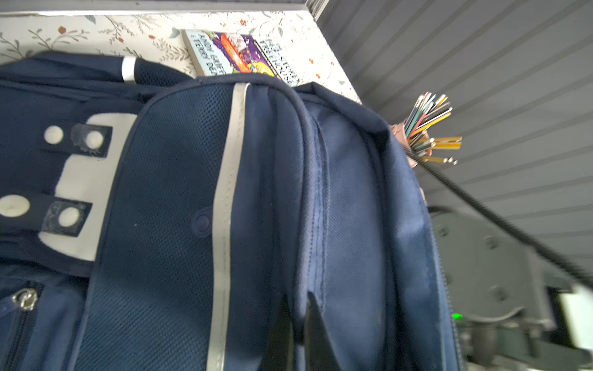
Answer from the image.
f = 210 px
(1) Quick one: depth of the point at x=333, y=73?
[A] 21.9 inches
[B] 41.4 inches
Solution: [A]
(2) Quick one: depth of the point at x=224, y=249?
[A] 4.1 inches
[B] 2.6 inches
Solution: [A]
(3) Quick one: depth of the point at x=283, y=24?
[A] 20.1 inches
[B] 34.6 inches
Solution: [A]
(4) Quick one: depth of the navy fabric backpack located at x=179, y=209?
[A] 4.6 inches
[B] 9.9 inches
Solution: [A]
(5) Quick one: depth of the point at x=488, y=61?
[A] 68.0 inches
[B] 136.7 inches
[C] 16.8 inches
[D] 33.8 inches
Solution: [C]
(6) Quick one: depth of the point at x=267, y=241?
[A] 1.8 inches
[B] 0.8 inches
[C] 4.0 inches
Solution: [C]
